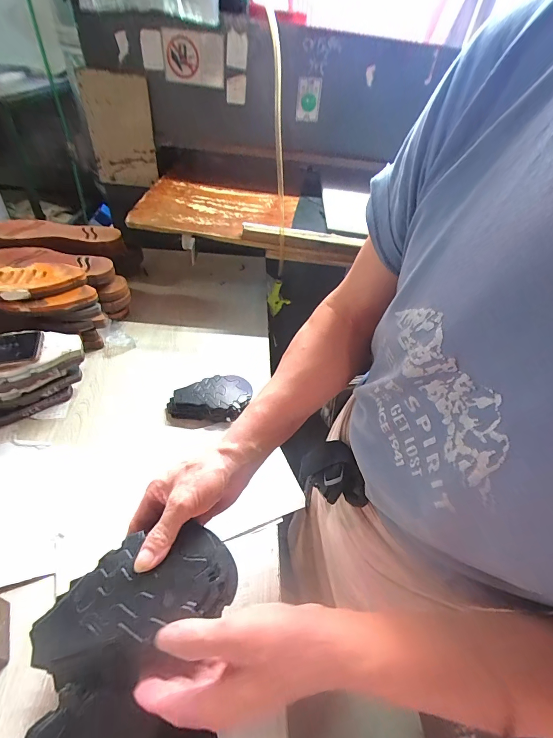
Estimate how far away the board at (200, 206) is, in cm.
88.2
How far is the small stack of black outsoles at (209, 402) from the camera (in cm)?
66.2
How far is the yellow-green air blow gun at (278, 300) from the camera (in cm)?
91.1
